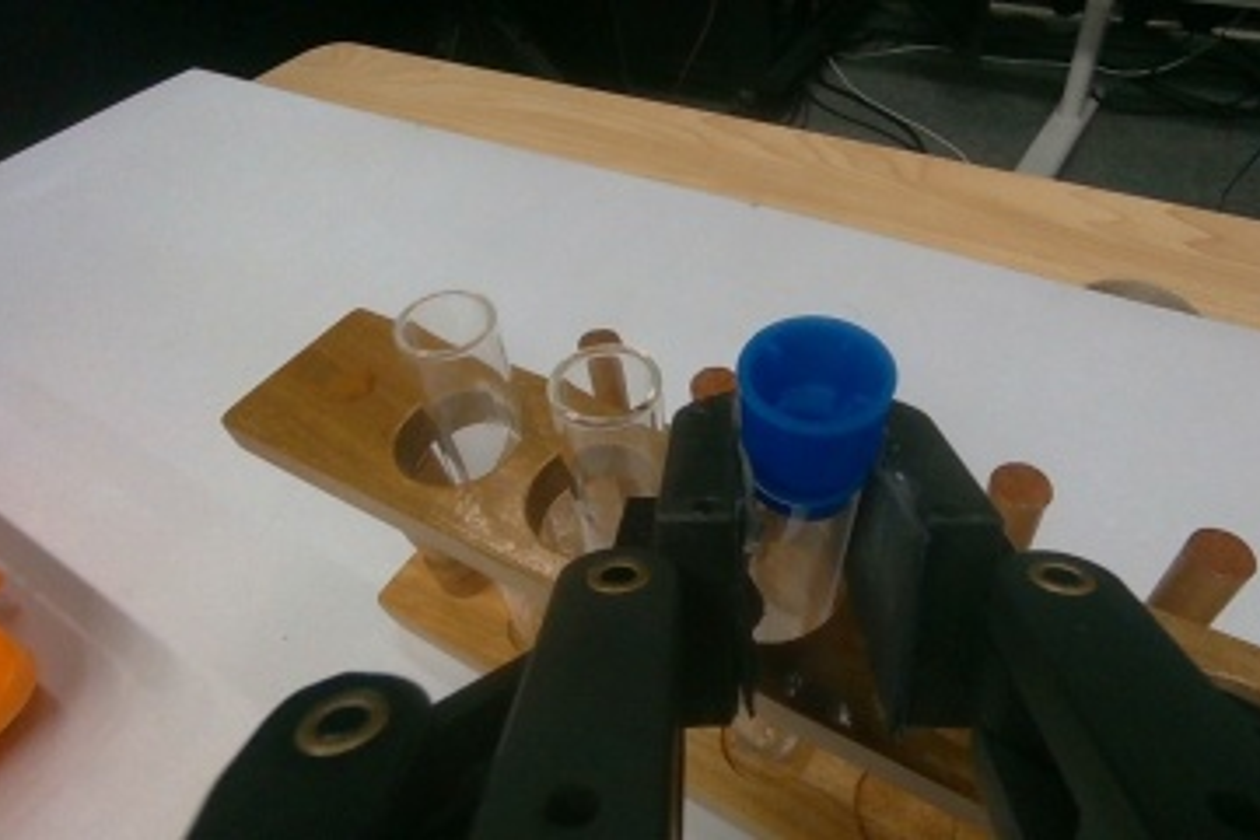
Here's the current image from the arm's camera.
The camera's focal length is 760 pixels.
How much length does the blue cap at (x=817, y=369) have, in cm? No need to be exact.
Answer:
2
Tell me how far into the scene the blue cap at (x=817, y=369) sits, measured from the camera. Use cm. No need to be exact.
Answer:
8
